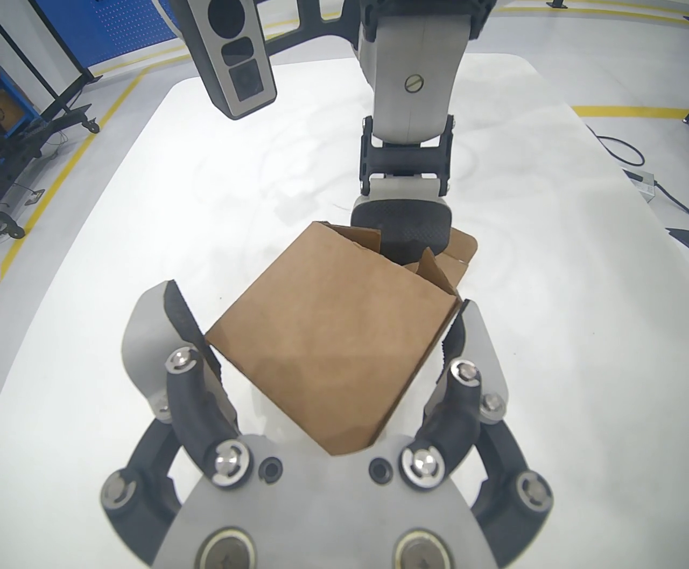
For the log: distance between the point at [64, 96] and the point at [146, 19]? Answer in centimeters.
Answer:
104.4
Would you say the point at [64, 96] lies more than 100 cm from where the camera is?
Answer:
yes
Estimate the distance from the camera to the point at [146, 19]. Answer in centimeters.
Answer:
201.8
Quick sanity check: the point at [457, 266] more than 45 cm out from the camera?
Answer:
no
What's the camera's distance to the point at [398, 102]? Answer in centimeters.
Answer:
12.6
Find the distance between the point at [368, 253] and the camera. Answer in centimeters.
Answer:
12.5
